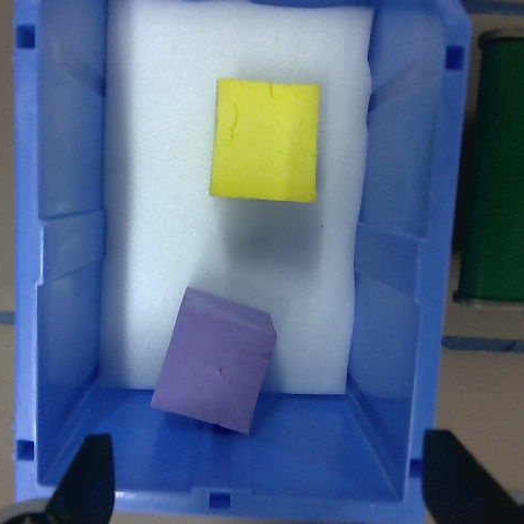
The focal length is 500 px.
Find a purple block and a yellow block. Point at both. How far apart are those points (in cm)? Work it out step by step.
Purple block: pixel (216, 357), depth ≈ 28.9 cm
Yellow block: pixel (265, 139), depth ≈ 26.9 cm
Difference in the image plane ≈ 12.3 cm
Depth difference = 28.9 - 26.9 = 2.0 cm
Distance = √(difference in the image plane² + depth difference²) = √(12.3² + 2.0²) = 12.5 cm
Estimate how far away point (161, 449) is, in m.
0.286
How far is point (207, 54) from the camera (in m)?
0.323
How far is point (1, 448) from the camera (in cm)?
39.5
